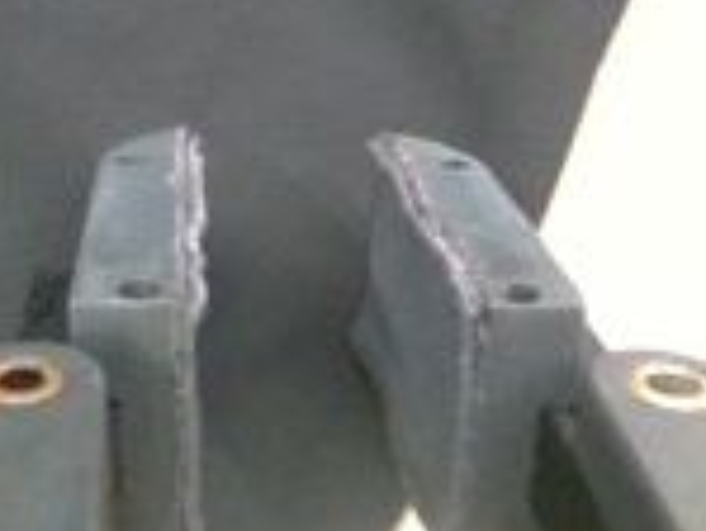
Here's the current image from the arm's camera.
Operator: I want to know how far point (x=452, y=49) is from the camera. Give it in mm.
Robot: about 140mm
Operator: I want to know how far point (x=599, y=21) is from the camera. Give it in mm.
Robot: about 149mm
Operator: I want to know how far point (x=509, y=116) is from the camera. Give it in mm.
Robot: about 137mm
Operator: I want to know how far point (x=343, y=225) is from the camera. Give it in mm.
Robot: about 125mm
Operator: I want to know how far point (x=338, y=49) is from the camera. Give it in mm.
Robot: about 137mm
